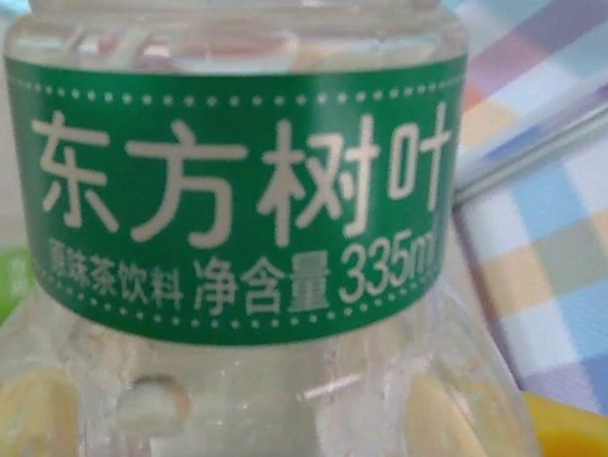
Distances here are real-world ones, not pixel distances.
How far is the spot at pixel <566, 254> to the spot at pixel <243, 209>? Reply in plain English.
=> The distance from the spot at pixel <566, 254> to the spot at pixel <243, 209> is 0.880 m.
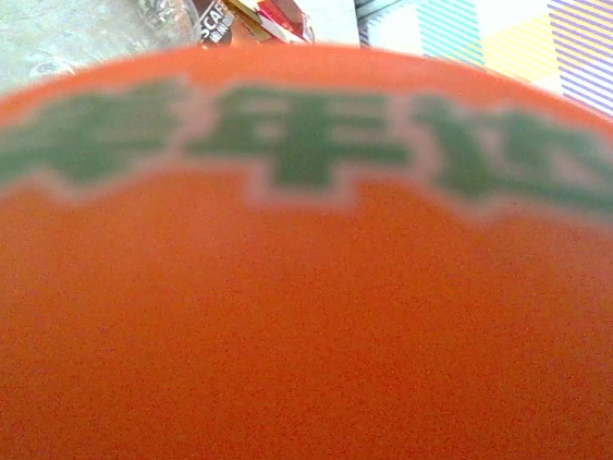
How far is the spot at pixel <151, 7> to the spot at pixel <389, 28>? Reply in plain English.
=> The distance from the spot at pixel <151, 7> to the spot at pixel <389, 28> is 0.511 m.
